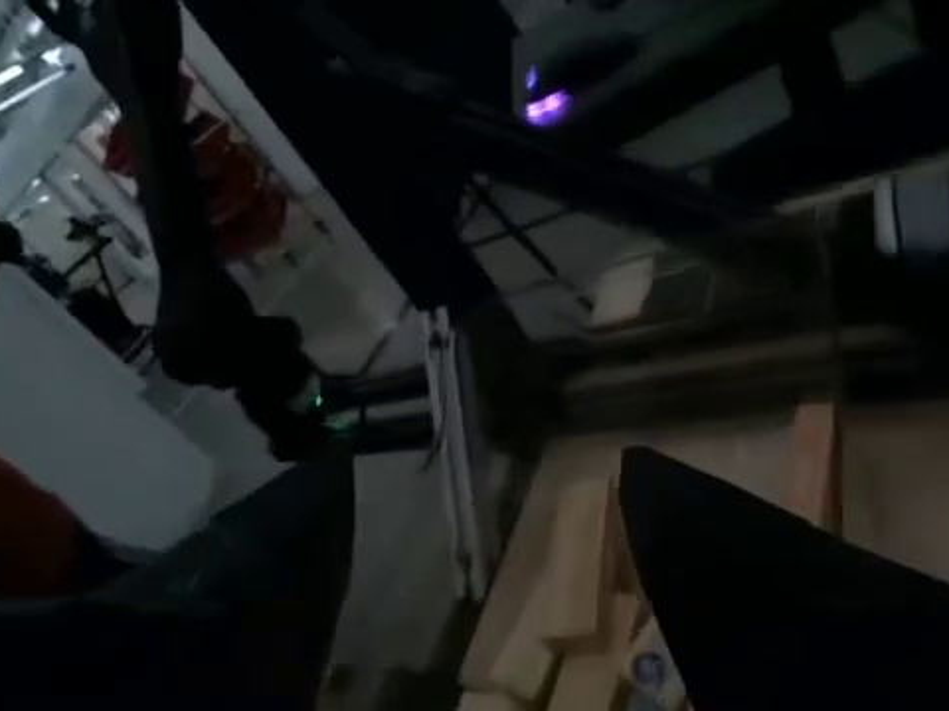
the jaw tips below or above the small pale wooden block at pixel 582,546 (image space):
Above.
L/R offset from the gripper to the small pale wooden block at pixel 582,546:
Right 5 cm.
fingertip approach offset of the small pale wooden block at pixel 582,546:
13 cm.
